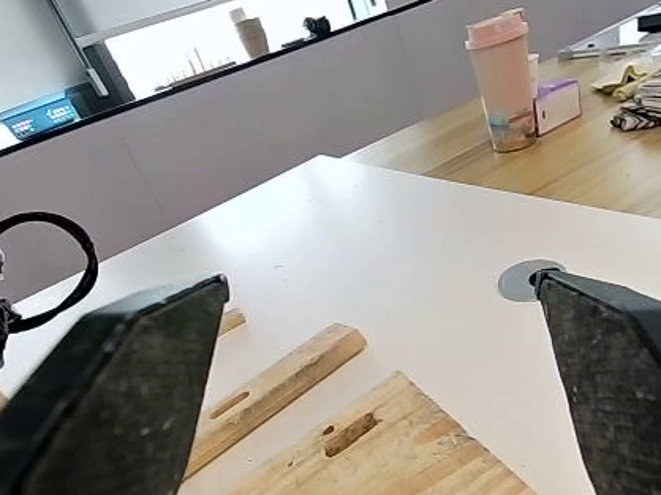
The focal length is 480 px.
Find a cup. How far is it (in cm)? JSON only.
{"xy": [497, 41], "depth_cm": 62.8}
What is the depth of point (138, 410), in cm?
6.8
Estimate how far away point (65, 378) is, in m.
0.061
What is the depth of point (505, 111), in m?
0.677
